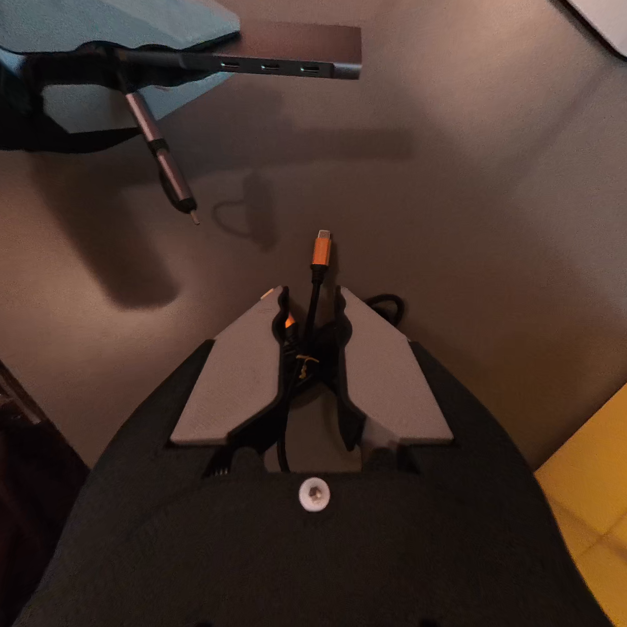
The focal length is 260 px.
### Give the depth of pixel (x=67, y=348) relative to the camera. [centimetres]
It's about 17.8 cm away.

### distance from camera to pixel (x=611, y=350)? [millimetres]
Maybe 183 mm.

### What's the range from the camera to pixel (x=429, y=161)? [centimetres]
That's 18.5 cm.

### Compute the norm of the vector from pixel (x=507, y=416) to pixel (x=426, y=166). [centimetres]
It comes to 18.3 cm.

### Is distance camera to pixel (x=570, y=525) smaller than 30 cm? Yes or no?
yes

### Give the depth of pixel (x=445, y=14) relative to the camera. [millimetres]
About 186 mm from the camera.

